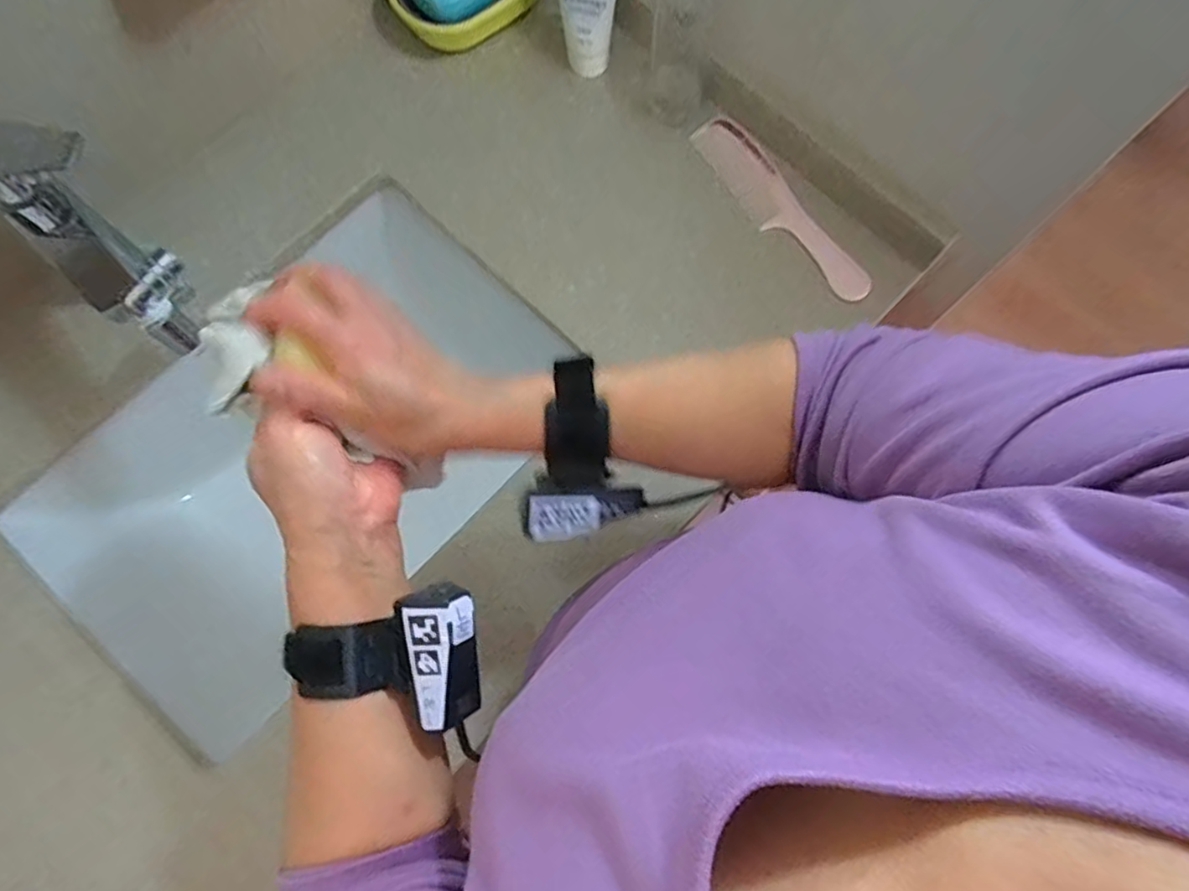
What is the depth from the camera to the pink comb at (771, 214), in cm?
56.6
